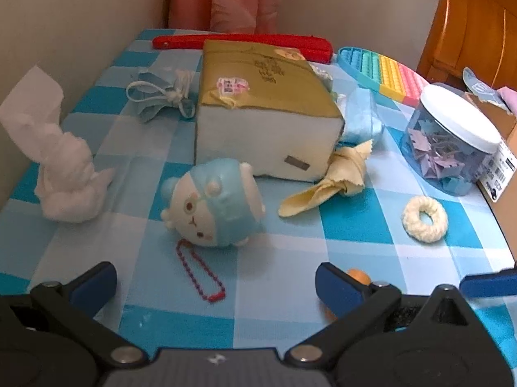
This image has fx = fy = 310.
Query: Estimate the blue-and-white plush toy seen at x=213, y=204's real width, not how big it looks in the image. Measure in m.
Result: 0.056 meters
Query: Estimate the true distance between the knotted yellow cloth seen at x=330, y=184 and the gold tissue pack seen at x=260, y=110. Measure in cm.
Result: 6.7 centimeters
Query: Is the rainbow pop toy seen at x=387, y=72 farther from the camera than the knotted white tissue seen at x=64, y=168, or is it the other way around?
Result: The rainbow pop toy
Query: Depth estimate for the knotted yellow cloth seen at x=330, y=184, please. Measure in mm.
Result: 192 millimeters
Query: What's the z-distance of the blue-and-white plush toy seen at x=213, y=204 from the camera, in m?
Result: 0.145 meters
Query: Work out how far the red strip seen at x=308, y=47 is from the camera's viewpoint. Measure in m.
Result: 0.423 meters
